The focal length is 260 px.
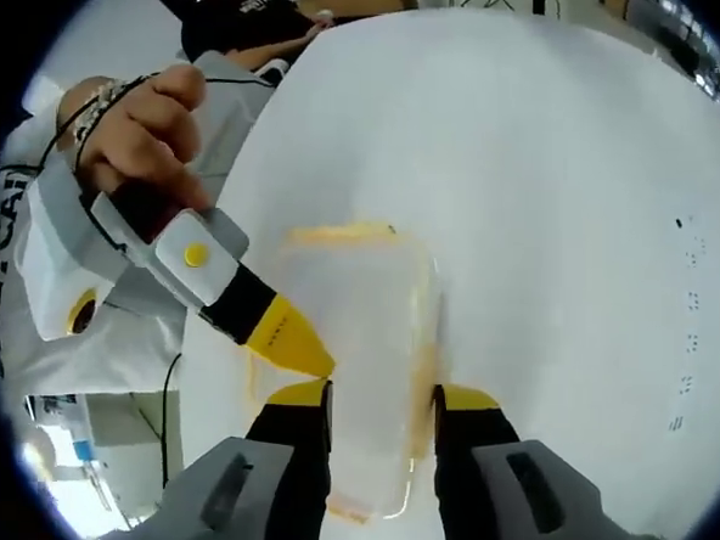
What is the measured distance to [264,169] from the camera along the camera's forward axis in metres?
0.301

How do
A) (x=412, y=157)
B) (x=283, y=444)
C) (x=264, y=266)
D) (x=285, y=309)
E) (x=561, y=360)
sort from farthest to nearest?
(x=264, y=266), (x=412, y=157), (x=561, y=360), (x=285, y=309), (x=283, y=444)

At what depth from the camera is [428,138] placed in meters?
0.222

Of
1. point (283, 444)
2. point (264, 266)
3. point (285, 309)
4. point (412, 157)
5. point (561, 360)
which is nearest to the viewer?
point (283, 444)

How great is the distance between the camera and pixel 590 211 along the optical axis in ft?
0.494

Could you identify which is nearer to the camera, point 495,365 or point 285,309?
point 285,309

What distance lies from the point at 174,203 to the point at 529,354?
8.92 inches

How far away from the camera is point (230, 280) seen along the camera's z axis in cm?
8.1

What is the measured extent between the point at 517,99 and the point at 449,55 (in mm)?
132

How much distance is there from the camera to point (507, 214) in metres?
0.180

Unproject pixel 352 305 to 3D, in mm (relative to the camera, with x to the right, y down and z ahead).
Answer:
(-7, 29, 210)

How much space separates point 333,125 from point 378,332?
0.241 m

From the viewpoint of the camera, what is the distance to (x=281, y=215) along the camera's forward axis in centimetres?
26.6

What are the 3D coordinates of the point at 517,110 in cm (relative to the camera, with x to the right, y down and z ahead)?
(16.3, -17.1, 19.5)

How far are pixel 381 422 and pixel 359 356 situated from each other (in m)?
0.057

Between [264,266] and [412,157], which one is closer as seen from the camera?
[412,157]

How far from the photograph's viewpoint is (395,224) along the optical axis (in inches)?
8.41

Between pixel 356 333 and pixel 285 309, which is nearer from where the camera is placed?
pixel 285 309

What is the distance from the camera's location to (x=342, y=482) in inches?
6.84

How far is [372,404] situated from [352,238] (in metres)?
0.140

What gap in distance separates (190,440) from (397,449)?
0.309 m

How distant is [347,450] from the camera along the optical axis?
181 mm

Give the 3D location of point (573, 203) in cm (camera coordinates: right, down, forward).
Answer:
(18.0, -5.8, 15.8)
